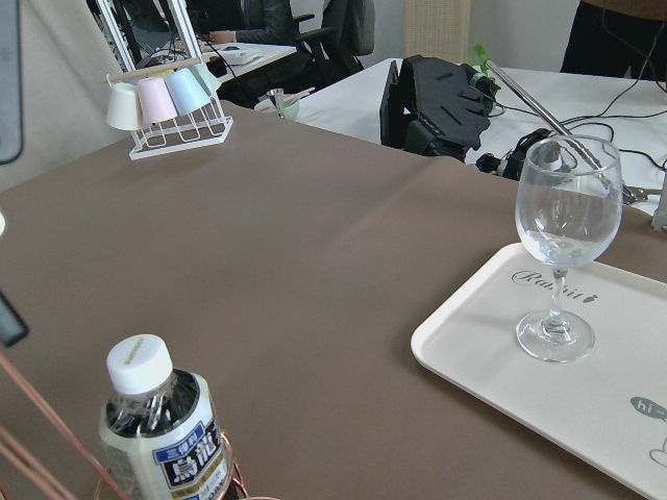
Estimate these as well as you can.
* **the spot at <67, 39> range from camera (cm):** 156.5
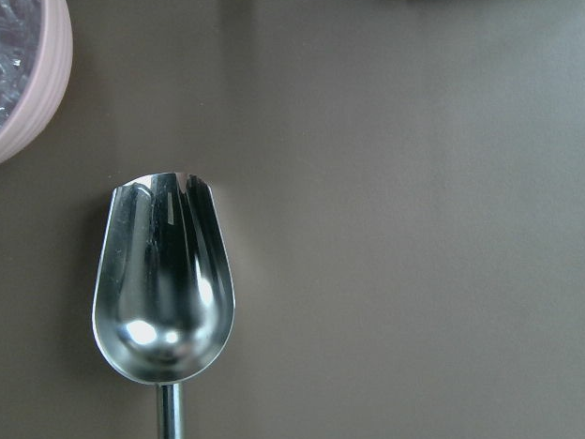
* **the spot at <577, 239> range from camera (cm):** 34.7
